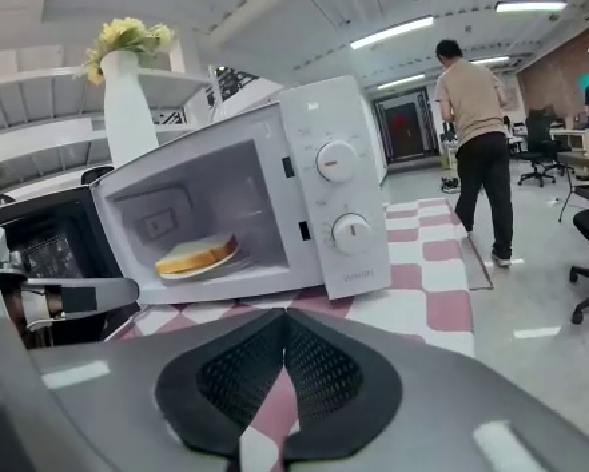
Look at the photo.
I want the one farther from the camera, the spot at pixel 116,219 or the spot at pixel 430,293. The spot at pixel 116,219, by depth.
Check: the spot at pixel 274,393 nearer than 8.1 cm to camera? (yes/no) no
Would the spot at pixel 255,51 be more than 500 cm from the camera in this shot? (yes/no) no
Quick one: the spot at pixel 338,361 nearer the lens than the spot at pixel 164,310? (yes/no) yes
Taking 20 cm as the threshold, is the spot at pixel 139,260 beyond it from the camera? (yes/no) yes
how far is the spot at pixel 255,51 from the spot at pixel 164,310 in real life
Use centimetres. Somewhere around 355.3 cm.
